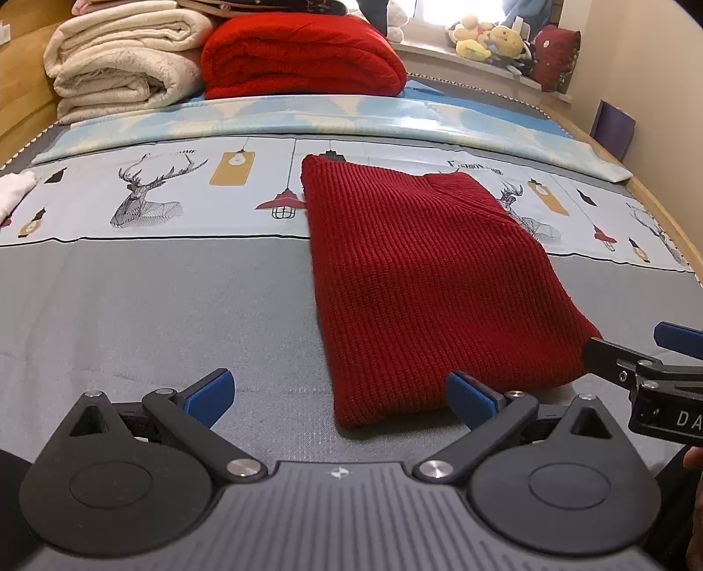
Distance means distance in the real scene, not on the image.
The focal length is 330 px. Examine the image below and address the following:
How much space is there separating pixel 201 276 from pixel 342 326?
185 millimetres

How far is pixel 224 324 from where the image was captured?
0.303 metres

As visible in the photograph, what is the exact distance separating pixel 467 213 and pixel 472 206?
0.066 feet

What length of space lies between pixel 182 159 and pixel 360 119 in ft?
1.323

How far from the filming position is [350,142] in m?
0.606

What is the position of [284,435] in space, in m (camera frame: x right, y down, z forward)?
(-0.045, 0.112, 0.240)

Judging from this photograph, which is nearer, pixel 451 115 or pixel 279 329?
pixel 279 329

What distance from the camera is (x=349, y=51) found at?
676 millimetres

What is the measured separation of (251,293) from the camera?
332mm

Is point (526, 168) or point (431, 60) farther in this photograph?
point (431, 60)

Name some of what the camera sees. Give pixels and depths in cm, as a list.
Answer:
- bed (132, 308): 30.3 cm

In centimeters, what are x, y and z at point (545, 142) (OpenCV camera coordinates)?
(64.1, -47.9, 80.7)

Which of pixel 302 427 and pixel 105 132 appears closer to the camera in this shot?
pixel 302 427

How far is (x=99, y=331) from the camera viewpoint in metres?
0.279

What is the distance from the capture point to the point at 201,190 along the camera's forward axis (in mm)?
453

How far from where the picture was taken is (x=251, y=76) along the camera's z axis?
2.407ft

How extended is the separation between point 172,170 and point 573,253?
69.9cm

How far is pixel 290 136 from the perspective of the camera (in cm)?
60.3
